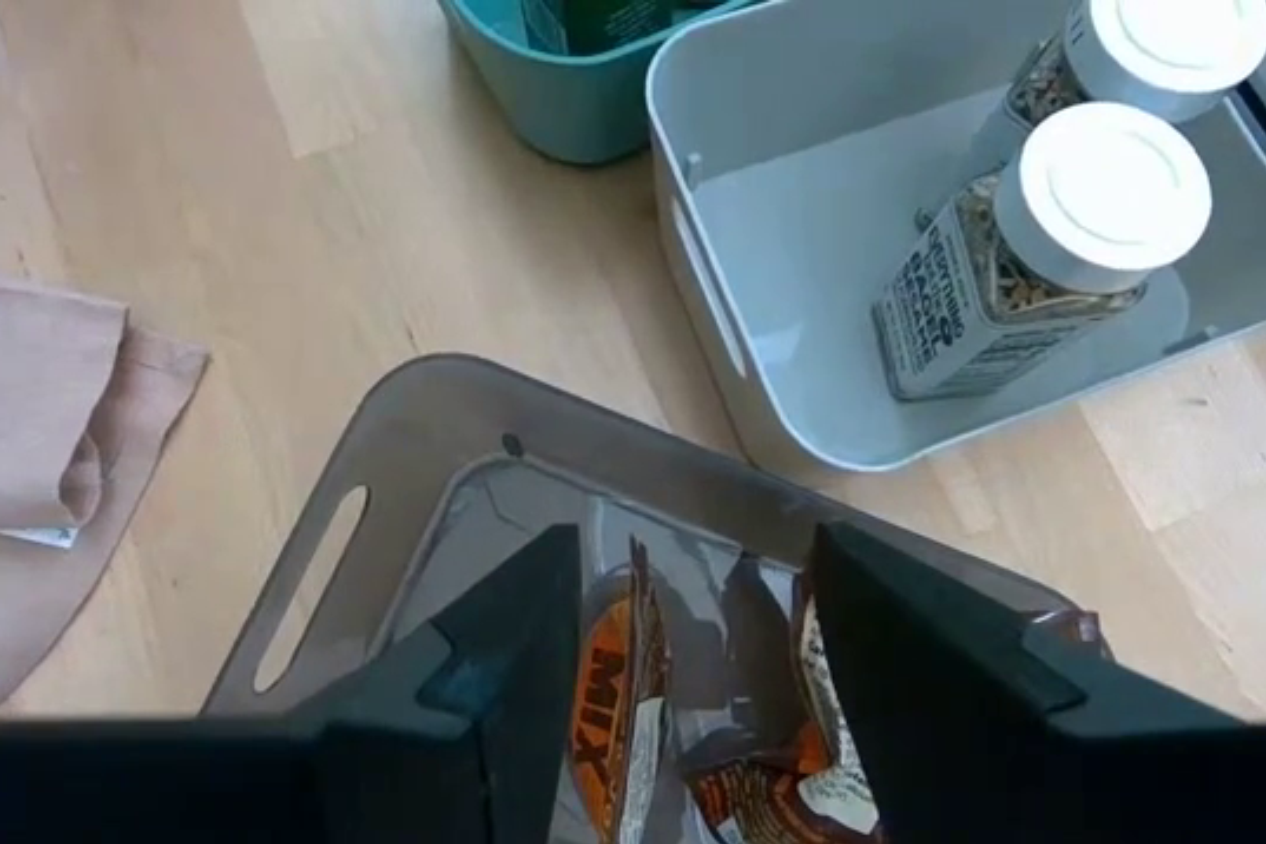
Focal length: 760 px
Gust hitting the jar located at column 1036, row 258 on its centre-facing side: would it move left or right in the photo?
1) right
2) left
1

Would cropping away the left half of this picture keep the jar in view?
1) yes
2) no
1

